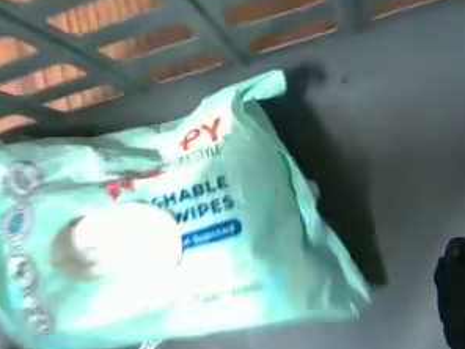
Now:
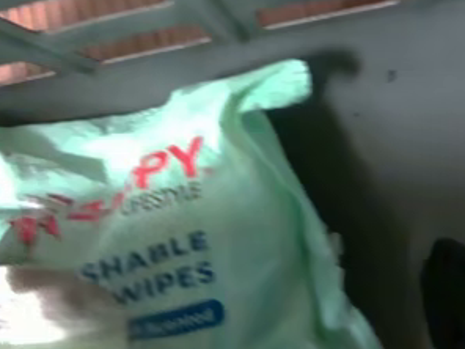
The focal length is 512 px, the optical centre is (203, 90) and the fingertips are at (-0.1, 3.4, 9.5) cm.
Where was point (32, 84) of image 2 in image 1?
[108, 103]
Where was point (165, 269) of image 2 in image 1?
[203, 200]
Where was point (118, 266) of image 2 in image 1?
[174, 198]
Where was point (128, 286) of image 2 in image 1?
[181, 212]
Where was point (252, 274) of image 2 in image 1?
[257, 201]
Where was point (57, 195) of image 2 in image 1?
[130, 170]
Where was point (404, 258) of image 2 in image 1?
[365, 206]
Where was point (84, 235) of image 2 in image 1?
[150, 185]
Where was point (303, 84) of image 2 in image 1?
[281, 82]
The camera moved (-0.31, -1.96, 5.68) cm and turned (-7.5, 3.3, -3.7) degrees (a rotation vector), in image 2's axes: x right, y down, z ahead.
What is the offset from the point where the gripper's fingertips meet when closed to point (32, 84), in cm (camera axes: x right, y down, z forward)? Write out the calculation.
In image 1: (108, 103)
Lens distortion: small
With the camera's turn undone = (108, 103) rotated by (7.5, -3.3, 3.7) degrees = (78, 28)
Shift in y = 28 - 84 = -56 px
Pixels from centre = 28 - 90 = -62 px
Depth = (focal length · move down - pixels from centre · move ahead) / shift = (512 · (-1.96) - (-62) · 5.68) / (-56) = (-1003.52 - (-352.16)) / (-56) = -651.36 / (-56) = 11.6 cm
Right of the camera = (x - centre x) · depth / focal length = (32 - 203) · 11.6 / 512 = -3.9 cm
Down from the camera = (y - centre y) · depth / focal length = (84 - 90) · 11.6 / 512 = -0.1 cm
From the fingertips = (right, down, depth) - fingertips = (-3.9, -0.1, 11.6) - (-0.1, 3.4, 9.5) = (-3.8, -3.5, 2.1) cm
Between the fingers? no
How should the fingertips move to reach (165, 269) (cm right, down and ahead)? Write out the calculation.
In image 1: (203, 200)
Lens distortion: small
With the camera's turn undone = (203, 200) rotated by (7.5, -3.3, 3.7) degrees = (169, 130)
Shift in y = 130 - 269 = -139 px
Pixels from centre = 130 - 90 = 40 px
Depth = (focal length · move down - pixels from centre · move ahead) / shift = (512 · (-1.96) - 40 · 5.68) / (-139) = (-1003.52 - 227.2) / (-139) = -1230.72 / (-139) = 8.9 cm
Right of the camera = (x - centre x) · depth / focal length = (165 - 203) · 8.9 / 512 = -0.7 cm
Down from the camera = (y - centre y) · depth / focal length = (269 - 90) · 8.9 / 512 = 3.1 cm
From the fingertips = (right, down, depth) - fingertips = (-0.7, 3.1, 8.9) - (-0.1, 3.4, 9.5) = (-0.6, -0.3, -0.6) cm
Between the fingers? yes
